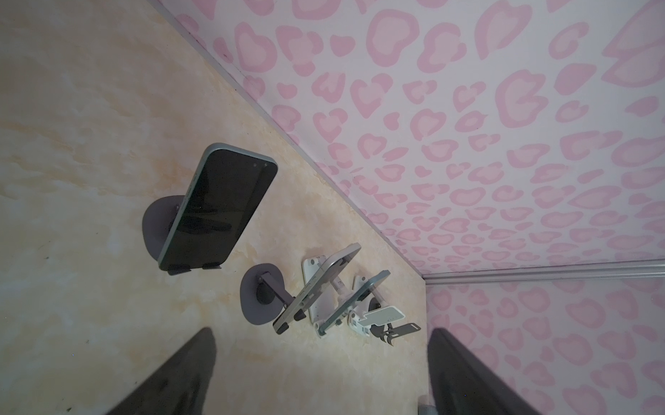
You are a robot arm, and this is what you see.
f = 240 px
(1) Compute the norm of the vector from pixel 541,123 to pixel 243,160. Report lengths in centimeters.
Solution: roughly 48.5 centimeters
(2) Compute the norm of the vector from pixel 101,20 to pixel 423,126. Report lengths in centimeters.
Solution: roughly 48.7 centimeters
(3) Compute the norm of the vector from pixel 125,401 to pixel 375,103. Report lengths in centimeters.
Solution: roughly 45.2 centimeters
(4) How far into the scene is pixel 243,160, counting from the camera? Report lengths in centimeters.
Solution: roughly 20.5 centimeters
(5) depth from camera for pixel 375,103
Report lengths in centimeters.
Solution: roughly 43.2 centimeters
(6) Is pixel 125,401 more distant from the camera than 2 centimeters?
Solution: yep
